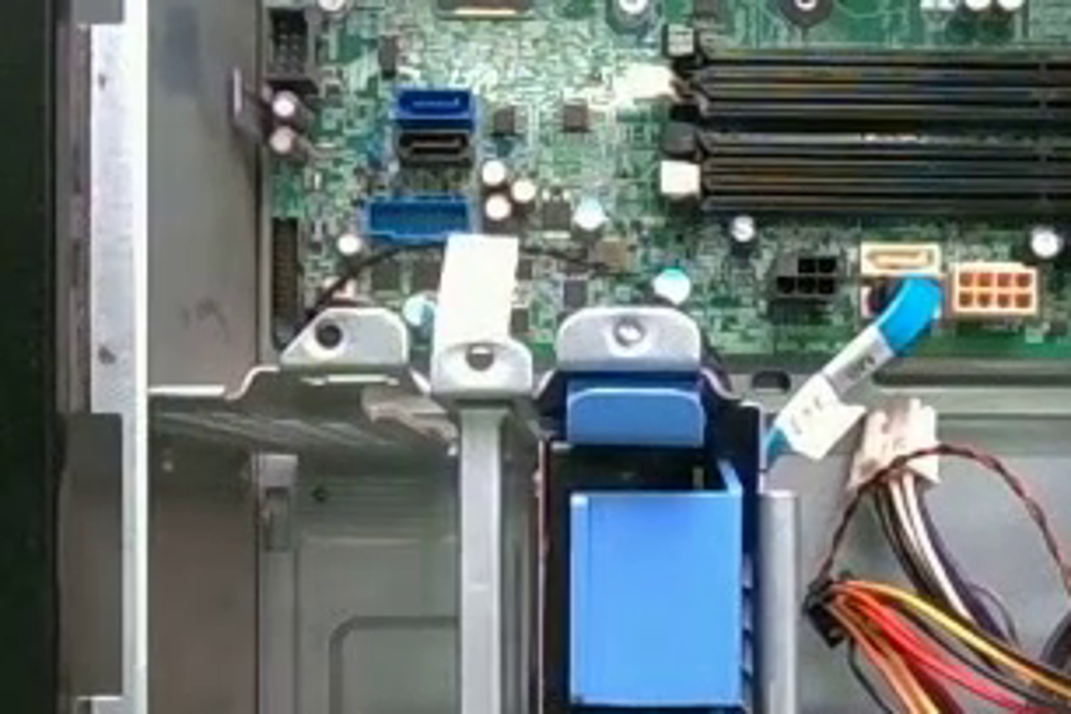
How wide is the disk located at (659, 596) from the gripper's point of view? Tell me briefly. The disk located at (659, 596) measures 0.8 inches across.
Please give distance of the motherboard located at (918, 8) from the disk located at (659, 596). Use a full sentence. In the real scene, the motherboard located at (918, 8) and the disk located at (659, 596) are separated by 7.8 inches, point to point.
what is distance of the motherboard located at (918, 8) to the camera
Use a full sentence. Looking through the camera, the motherboard located at (918, 8) is about 12.2 inches away.
